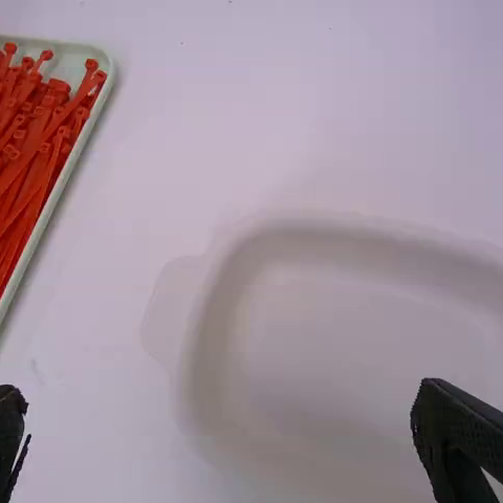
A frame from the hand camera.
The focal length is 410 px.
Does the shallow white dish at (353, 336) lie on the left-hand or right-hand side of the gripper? right
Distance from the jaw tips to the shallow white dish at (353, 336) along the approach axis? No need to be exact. approx. 12 centimeters
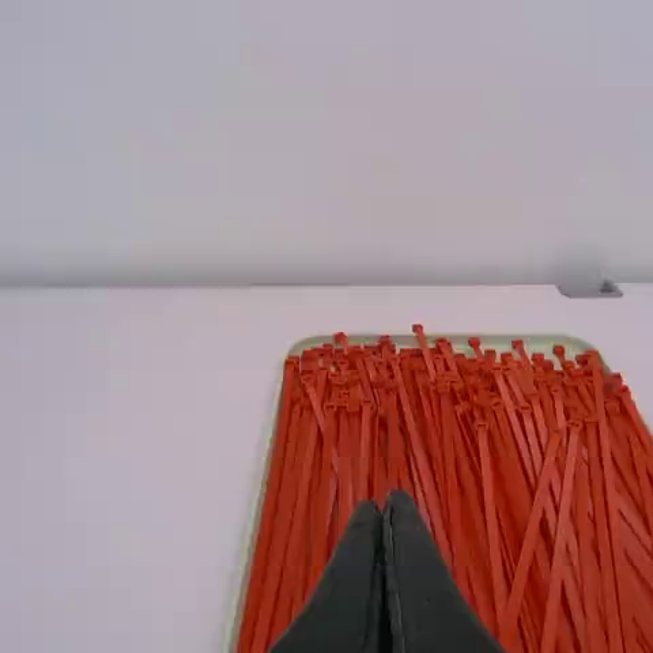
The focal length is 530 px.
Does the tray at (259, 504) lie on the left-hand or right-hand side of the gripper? left
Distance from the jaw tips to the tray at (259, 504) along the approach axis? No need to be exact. approx. 17 centimeters
